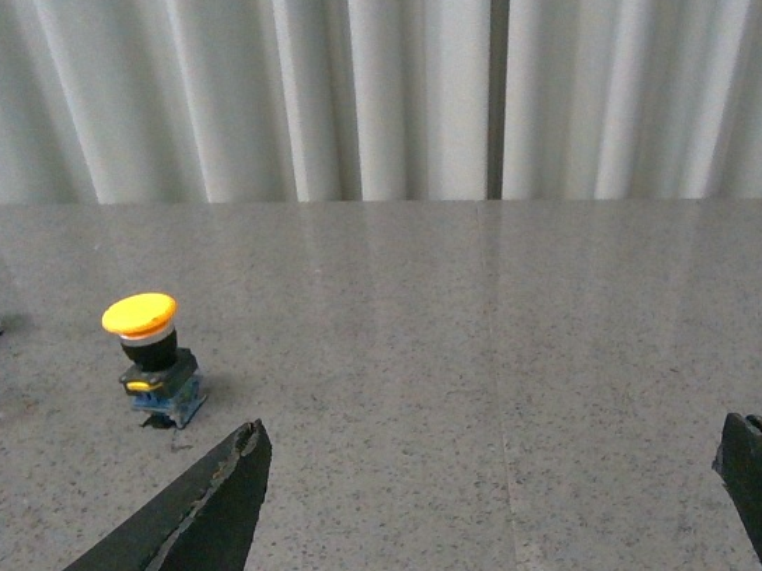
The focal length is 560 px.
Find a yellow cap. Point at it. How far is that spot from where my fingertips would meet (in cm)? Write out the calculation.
Where the fingertips would meet: pixel (475, 435), depth ≈ 10.0 cm
Yellow cap: pixel (140, 314), depth ≈ 30.8 cm
Ahead = object depth - fingertip depth = 30.8 - 10.0 = 20.8 cm
Right of the fingertips ≈ -16.9 cm
Down from the fingertips ≈ -2.0 cm
Distance = sqrt(ahead^2 + right^2 + down^2) = sqrt(20.8^2 + (-16.9)^2 + (-2.0)^2) = 26.9 cm
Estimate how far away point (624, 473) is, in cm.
30.3
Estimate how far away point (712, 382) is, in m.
0.370
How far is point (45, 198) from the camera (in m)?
0.733
